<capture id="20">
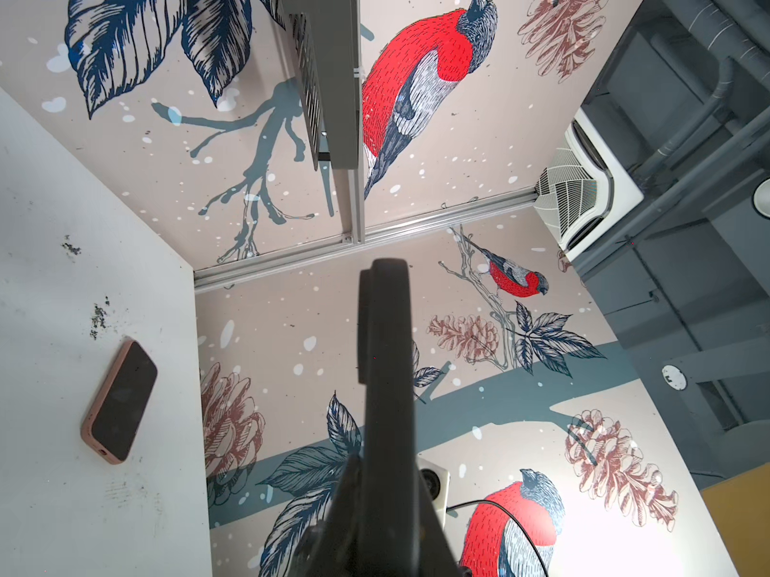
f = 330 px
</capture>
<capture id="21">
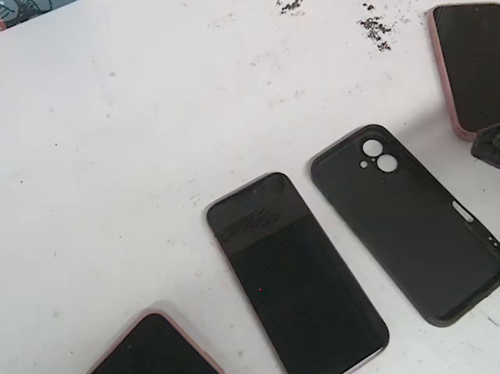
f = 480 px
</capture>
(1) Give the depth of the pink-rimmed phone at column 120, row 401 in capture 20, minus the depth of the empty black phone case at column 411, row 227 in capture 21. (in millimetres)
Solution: 77
